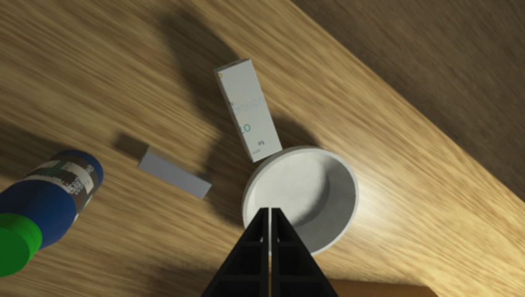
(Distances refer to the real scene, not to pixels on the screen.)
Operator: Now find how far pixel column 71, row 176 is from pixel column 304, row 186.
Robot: 0.205 m.
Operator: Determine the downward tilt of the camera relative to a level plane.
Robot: 68°.
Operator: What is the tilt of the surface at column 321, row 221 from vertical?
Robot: 42°.
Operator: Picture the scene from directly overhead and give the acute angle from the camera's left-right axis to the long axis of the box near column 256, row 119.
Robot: 70°.
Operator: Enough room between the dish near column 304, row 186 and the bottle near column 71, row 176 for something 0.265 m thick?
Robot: No.
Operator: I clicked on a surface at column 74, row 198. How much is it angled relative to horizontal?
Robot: 89°.
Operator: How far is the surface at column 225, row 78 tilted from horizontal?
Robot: 1°.
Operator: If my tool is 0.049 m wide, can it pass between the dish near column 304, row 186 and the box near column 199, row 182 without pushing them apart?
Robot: No.
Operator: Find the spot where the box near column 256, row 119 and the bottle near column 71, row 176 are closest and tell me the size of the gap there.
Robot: 0.121 m.
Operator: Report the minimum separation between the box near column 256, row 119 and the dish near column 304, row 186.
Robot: 0.008 m.
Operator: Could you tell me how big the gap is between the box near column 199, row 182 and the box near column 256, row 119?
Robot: 0.043 m.
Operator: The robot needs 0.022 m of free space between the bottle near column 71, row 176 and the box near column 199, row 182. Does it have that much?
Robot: Yes.
